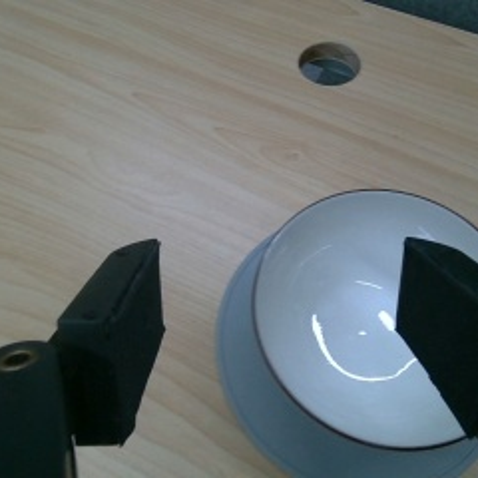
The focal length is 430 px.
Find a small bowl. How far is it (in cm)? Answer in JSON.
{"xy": [345, 367], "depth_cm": 17.9}
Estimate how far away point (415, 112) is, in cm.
31.9
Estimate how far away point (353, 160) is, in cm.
30.2
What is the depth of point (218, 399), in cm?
23.7
